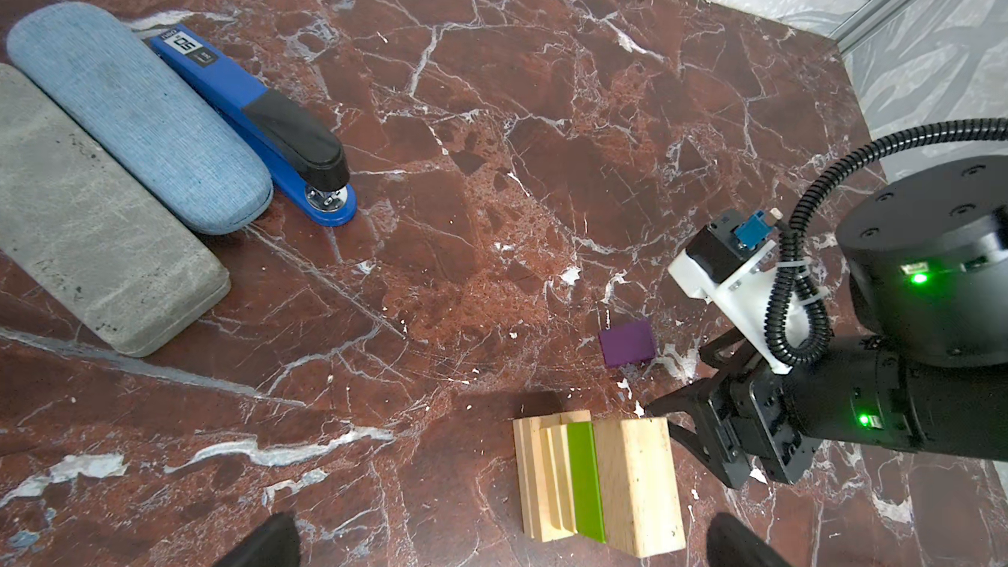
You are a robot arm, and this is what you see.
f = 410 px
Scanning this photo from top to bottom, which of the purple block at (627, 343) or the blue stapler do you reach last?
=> the purple block
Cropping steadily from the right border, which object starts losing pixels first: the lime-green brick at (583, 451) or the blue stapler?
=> the lime-green brick
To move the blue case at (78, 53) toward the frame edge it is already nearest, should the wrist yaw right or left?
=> right
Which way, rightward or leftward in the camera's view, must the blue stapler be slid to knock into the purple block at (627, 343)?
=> rightward
